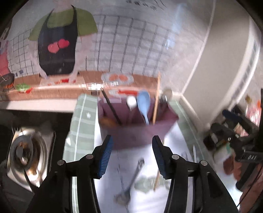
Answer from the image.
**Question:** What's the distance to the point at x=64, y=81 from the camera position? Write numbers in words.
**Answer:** Thirty centimetres.

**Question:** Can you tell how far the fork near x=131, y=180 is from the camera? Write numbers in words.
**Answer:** Twenty centimetres.

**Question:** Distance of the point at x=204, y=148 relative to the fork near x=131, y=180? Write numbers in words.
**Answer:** Twenty-eight centimetres.

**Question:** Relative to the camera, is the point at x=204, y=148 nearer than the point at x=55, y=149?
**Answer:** No.

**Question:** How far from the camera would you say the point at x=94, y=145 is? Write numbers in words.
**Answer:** Twenty-four centimetres.

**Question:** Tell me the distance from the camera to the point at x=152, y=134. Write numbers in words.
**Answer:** Twenty-three centimetres.

